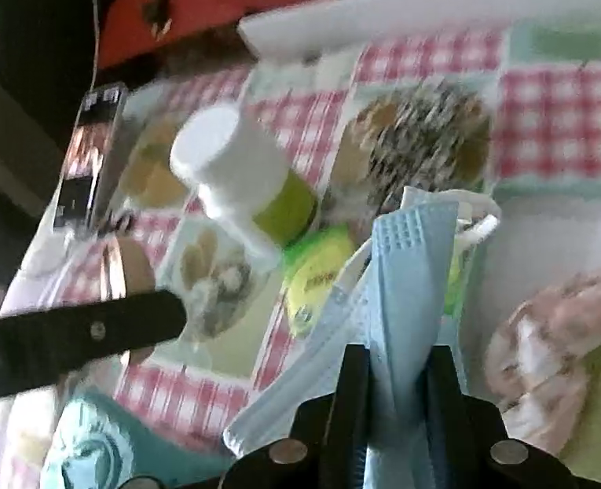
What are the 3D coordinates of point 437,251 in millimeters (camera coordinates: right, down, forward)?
(32, 2, 111)

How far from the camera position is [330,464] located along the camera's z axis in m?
0.08

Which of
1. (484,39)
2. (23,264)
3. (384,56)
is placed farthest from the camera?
(23,264)

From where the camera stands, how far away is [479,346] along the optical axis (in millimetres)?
222

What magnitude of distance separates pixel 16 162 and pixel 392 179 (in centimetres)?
86.3

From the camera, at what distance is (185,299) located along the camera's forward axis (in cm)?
35.1

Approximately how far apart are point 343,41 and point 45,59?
47.9 centimetres

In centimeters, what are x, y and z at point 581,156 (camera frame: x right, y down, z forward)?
(16.8, -5.4, 25.3)

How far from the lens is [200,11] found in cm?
53.4

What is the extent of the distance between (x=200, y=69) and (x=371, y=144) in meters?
0.50

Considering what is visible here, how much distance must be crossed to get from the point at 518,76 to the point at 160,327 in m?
0.29

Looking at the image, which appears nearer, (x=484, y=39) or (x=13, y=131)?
(x=484, y=39)

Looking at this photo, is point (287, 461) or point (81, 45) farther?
point (81, 45)

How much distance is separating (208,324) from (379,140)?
0.550 ft

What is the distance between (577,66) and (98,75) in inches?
25.57

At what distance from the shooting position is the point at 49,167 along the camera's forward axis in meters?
0.78

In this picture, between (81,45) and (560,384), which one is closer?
(560,384)

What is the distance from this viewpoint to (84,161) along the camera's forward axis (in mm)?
483

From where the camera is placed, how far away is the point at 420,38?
0.38 m

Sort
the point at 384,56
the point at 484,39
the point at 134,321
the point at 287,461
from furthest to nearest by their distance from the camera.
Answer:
the point at 384,56, the point at 484,39, the point at 134,321, the point at 287,461

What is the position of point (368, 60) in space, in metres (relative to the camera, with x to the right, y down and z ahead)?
(0.054, -0.156, 0.388)

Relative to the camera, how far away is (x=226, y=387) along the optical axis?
292 millimetres

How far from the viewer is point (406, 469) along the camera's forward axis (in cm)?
11.2
